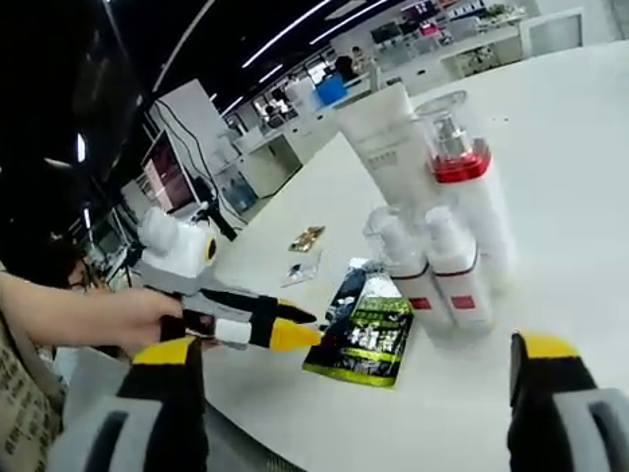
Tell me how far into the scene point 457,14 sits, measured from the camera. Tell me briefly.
Around 341 centimeters.
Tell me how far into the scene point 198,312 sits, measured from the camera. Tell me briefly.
Around 23 centimeters.
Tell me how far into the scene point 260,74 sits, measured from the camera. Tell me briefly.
Around 501 centimeters.
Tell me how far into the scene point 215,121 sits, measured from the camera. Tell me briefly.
Around 415 centimeters.
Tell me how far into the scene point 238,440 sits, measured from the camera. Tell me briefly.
Around 24 centimeters.
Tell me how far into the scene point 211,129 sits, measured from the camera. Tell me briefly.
Around 411 centimeters.
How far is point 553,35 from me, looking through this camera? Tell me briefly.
About 57 centimeters.
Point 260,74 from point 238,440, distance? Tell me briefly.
599 centimeters or so.
